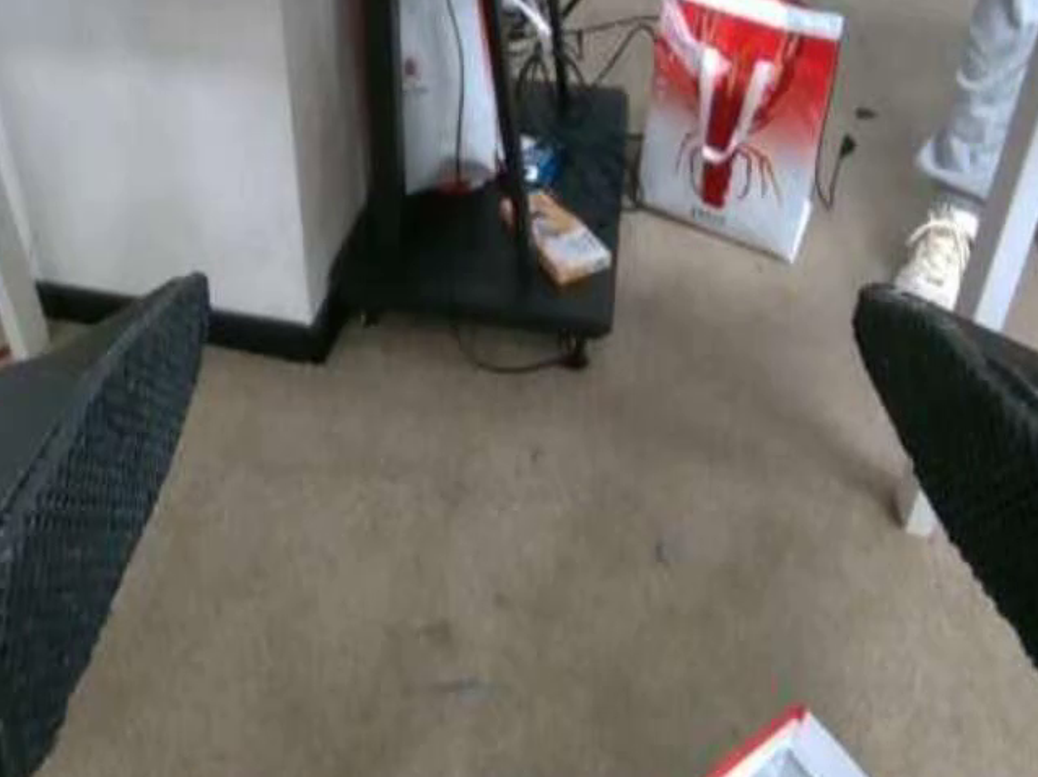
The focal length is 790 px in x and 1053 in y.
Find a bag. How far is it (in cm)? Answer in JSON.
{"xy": [744, 62], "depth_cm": 126.0}
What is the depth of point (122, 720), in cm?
76.9
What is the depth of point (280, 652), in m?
0.823
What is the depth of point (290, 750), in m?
0.747
